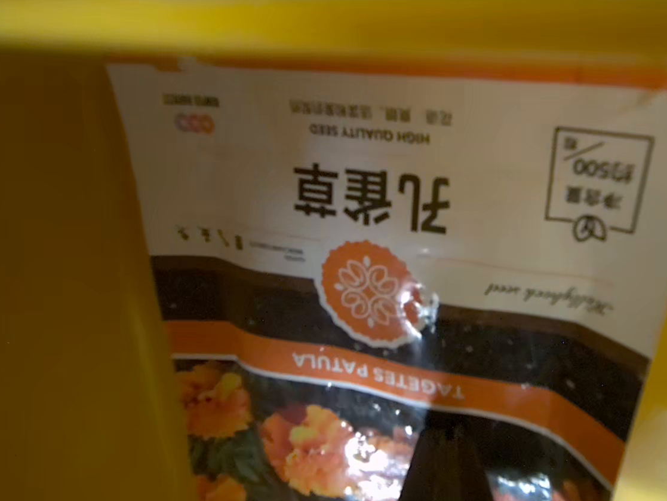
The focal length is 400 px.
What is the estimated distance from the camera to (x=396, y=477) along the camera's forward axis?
0.08 metres

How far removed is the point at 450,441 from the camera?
8.8 cm

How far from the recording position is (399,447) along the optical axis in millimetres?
109

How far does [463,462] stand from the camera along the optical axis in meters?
0.08

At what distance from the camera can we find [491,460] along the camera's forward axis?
10.1 centimetres

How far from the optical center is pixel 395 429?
0.354 ft

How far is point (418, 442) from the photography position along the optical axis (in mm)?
91

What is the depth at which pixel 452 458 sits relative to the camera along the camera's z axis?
3.20 inches

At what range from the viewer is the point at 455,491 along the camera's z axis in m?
0.07
